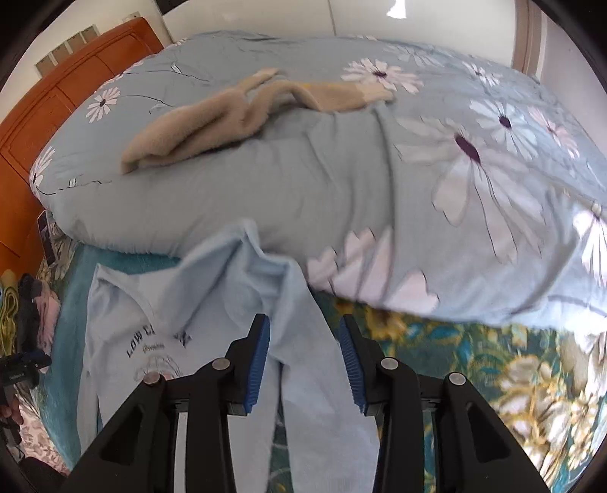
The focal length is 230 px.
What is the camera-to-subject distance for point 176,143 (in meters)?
0.285

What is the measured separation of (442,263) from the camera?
0.496ft

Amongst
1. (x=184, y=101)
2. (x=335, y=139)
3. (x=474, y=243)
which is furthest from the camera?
(x=184, y=101)

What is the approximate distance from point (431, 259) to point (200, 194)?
0.774ft

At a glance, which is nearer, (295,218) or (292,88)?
(295,218)

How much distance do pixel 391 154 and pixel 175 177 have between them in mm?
261

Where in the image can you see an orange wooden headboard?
[68, 91]

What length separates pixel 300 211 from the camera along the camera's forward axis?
19.4 centimetres

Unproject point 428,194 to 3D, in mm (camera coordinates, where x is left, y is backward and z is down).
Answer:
(-105, -168, -56)

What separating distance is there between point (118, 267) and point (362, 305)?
37.3cm

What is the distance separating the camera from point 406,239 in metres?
0.163

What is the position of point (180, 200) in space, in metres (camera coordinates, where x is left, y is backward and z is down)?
(0.145, -0.245, -0.073)

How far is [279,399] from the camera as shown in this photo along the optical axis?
17.0 cm

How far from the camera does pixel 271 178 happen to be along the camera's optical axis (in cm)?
21.4

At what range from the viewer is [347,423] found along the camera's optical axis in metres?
0.149

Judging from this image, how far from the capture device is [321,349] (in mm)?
171

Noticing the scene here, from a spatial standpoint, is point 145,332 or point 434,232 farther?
point 145,332

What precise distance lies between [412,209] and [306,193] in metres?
0.091

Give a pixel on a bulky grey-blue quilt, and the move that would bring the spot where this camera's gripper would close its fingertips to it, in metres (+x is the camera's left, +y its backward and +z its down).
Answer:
[379,197], offset (-0.063, -0.050, -0.089)

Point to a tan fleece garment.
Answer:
(235,110)
